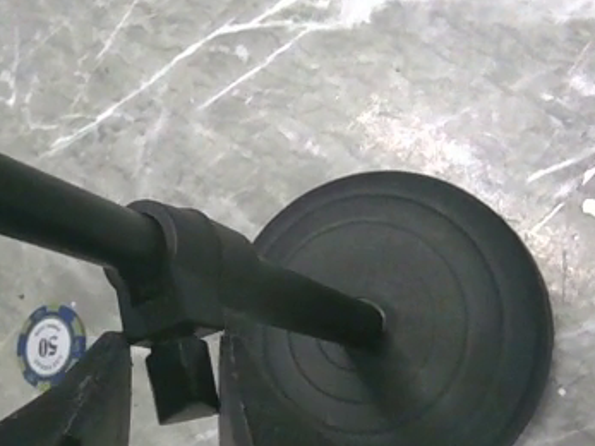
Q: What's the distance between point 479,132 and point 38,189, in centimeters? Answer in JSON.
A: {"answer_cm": 19.7}
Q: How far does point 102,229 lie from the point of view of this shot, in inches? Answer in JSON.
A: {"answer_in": 5.0}
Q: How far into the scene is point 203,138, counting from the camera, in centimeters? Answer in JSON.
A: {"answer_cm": 32.8}
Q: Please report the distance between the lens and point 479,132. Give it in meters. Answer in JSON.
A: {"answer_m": 0.278}
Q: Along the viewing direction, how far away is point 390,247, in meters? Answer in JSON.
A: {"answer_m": 0.269}
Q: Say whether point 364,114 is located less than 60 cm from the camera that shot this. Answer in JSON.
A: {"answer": true}
